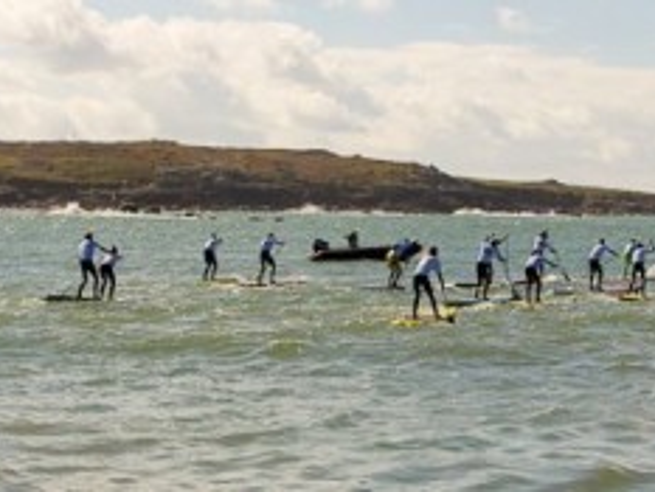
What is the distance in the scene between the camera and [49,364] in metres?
30.7

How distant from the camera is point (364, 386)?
1069 inches

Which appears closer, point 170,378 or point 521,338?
point 170,378

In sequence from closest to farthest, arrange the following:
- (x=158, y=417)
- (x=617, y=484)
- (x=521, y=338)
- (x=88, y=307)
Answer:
1. (x=617, y=484)
2. (x=158, y=417)
3. (x=521, y=338)
4. (x=88, y=307)

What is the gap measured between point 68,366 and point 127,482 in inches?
493

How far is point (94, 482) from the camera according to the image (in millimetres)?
17996

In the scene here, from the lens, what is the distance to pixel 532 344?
3476 centimetres

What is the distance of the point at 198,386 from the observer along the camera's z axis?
89.1 feet

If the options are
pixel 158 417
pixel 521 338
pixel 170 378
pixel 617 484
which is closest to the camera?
pixel 617 484

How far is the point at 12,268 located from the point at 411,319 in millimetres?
37414

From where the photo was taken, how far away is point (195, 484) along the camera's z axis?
1778 cm

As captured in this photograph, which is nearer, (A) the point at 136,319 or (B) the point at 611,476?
(B) the point at 611,476

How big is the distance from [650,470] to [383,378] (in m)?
10.2

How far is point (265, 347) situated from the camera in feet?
111

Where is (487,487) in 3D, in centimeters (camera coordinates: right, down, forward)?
(178, 269, 1752)

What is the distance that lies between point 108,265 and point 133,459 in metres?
30.3

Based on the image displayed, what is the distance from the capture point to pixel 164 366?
30.4 m

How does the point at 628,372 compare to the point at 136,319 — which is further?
the point at 136,319

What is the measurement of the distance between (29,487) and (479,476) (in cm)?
503

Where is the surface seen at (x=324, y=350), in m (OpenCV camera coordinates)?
(-0.05, 2.19, 33.49)

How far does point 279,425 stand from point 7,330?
680 inches

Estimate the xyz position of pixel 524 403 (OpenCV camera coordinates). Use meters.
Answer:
(3.10, 2.49, 24.81)

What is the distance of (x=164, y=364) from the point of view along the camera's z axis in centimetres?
3093
